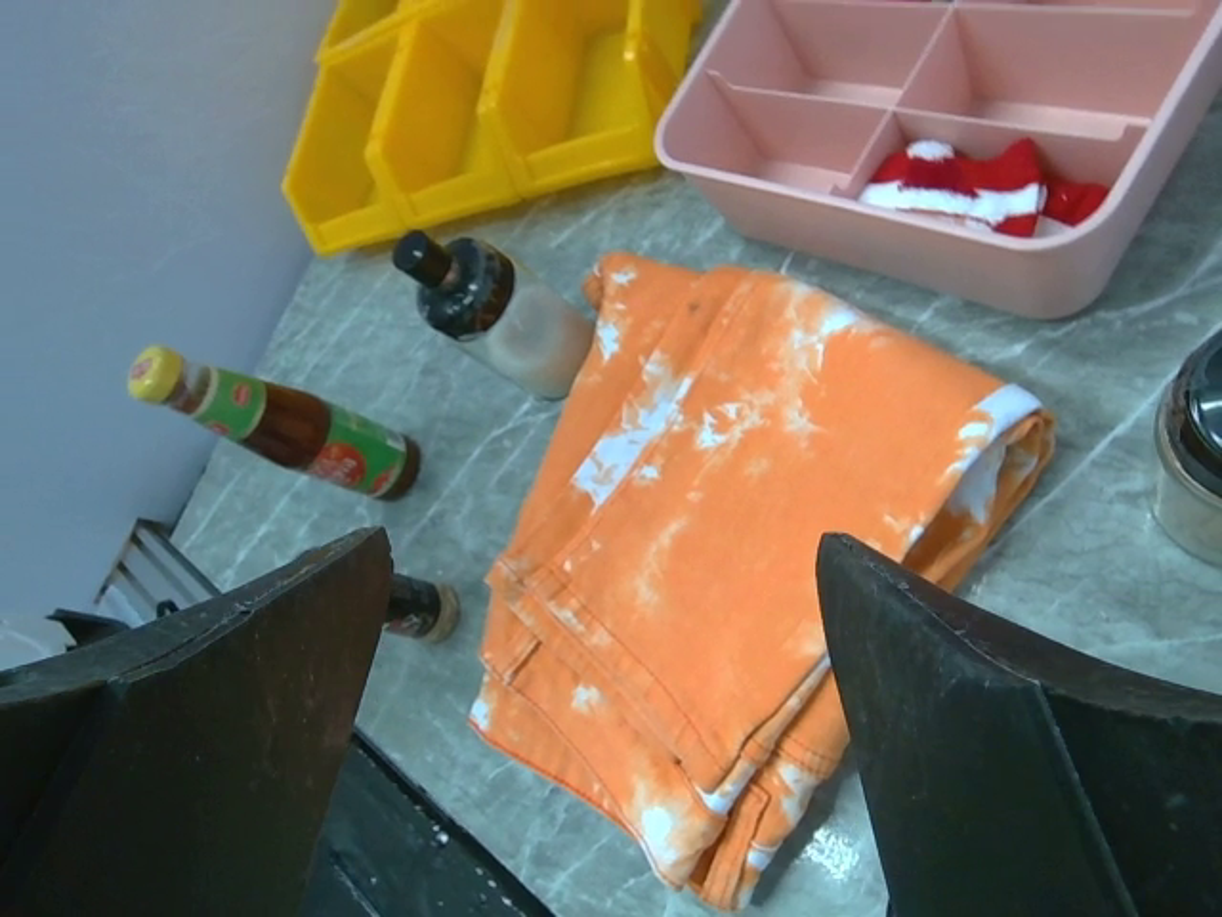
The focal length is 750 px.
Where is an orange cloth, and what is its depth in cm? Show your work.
Pixel: (749, 419)
Edges: (542, 773), (858, 313)
Size in the image = √((858 - 542)² + (773 - 313)²) = 558 px
Real size ≈ 28.5 cm
Depth = focal length × real size / size in the image = 750 × 28.5 / 558 = 38.3 cm
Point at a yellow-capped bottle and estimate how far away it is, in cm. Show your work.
Pixel: (287, 425)
Edges: (137, 359), (413, 482)
Size in the image = √((413 - 137)² + (482 - 359)²) = 302 px
Real size ≈ 19.2 cm
Depth = focal length × real size / size in the image = 750 × 19.2 / 302 = 47.7 cm
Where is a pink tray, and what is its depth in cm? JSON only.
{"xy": [795, 56], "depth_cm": 45.6}
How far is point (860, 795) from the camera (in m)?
0.335
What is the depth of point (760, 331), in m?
0.392
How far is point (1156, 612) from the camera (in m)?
0.299
